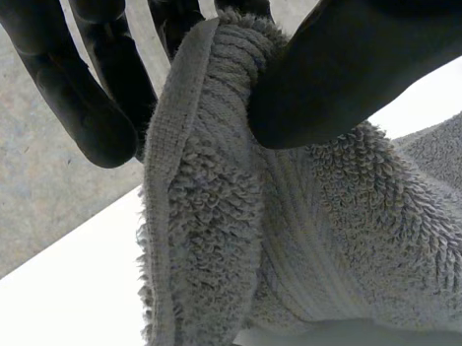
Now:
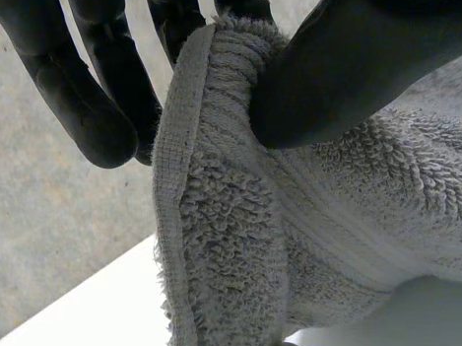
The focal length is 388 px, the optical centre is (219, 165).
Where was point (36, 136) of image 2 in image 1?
out of view
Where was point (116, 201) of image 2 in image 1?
[58, 179]
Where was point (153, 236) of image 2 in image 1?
[98, 215]
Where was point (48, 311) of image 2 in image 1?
out of view
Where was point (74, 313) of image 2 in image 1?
[11, 295]
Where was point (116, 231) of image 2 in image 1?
[59, 210]
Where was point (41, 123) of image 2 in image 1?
out of view
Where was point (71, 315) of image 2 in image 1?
[8, 297]
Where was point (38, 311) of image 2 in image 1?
out of view
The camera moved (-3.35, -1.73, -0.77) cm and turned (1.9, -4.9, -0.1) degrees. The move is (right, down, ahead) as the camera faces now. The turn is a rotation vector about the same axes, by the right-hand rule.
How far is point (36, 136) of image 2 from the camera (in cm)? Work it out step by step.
In image 1: out of view, so can't triangulate
Depth ≈ 60.5 cm
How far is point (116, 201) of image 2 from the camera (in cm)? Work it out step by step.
In image 1: (58, 179)
Lens distortion: small
Without the rotation = (58, 179) rotated by (-1.9, 4.9, 0.1) degrees = (95, 191)
Parallax in x = 95 - 116 = -21 px
Pixels from centre = 95 - 219 = -124 px
Depth = (focal length * move right - pixels from centre * move ahead) / parallax = (388 * (-3.35) - (-124) * (-0.77)) / (-21) = (-1299.8 - 95.48) / (-21) = -1395.28 / (-21) = 66.4 cm
